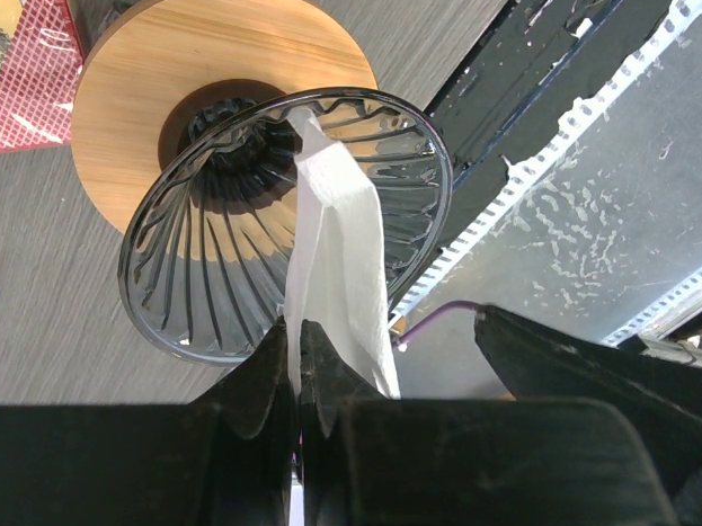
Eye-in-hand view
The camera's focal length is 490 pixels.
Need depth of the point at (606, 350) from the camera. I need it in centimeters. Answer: 13.8 centimeters.
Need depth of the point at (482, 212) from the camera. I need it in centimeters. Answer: 40.9 centimeters.
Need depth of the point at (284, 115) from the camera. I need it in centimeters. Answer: 11.8 centimeters.
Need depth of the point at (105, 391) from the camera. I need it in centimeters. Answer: 41.5 centimeters.
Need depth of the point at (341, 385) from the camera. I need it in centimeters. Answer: 8.8 centimeters.
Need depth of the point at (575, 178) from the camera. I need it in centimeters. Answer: 41.4 centimeters.
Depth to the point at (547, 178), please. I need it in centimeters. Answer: 40.1 centimeters.
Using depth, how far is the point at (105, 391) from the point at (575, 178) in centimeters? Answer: 44.1 centimeters.
